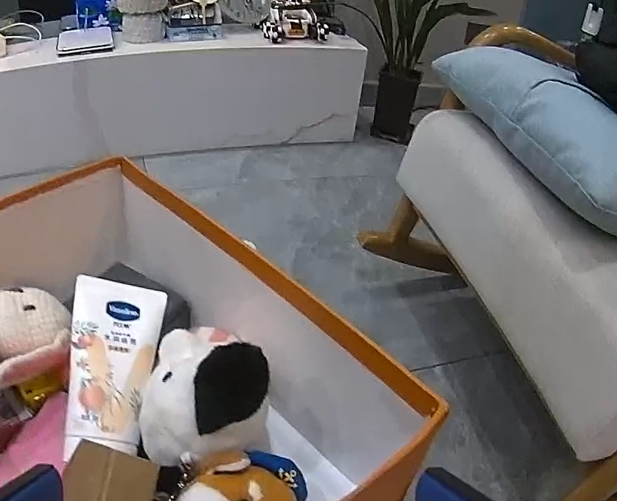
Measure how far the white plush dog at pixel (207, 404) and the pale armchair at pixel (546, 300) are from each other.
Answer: 472 mm
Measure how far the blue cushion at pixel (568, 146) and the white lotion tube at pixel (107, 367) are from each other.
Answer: 517 mm
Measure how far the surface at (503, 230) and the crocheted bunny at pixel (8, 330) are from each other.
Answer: 582 mm
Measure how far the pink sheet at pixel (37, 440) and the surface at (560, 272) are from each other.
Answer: 547 mm
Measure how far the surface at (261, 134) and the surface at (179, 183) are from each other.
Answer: 303 mm
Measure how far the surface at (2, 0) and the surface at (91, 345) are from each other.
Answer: 1445 mm
